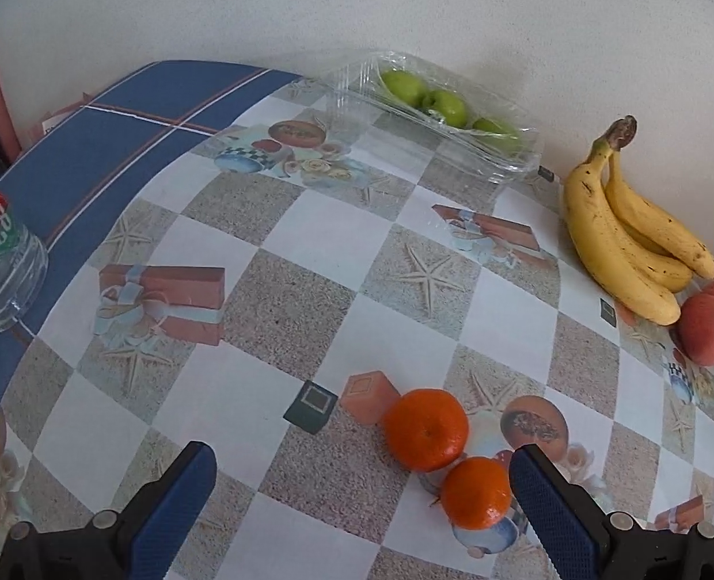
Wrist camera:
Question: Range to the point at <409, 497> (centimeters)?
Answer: around 15.0 cm

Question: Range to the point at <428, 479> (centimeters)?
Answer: around 15.7 cm

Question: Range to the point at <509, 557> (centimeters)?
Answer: around 13.6 cm

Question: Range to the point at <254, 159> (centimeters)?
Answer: around 25.8 cm

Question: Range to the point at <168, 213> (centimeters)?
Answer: around 21.5 cm

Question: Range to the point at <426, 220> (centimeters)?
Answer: around 24.6 cm

